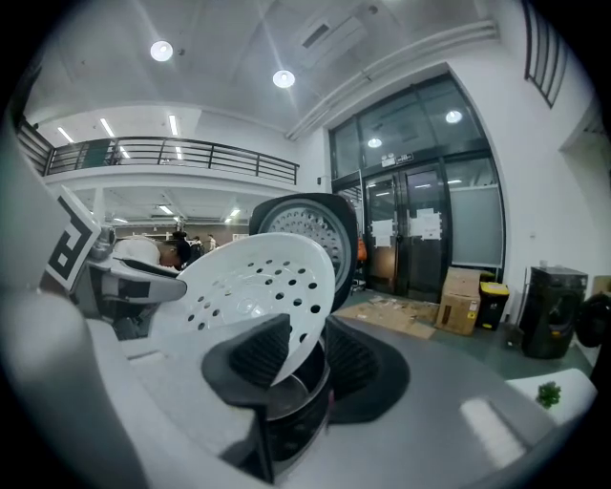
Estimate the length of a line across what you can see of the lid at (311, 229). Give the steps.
Real span ≈ 21.8 cm
Edges: (276, 198), (355, 268)
Span in the image = √((355 − 276)² + (268 − 198)²) = 106 px
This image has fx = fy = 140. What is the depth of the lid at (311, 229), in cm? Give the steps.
Distance = focal length × real span / span in the image = 140 × 21.8 / 106 = 28.8 cm
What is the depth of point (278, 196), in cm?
381.2
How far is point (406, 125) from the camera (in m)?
2.064
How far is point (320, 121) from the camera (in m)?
3.367
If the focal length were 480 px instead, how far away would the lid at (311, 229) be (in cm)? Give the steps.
Distance = focal length × real span / span in the image = 480 × 21.8 / 106 = 98.7 cm
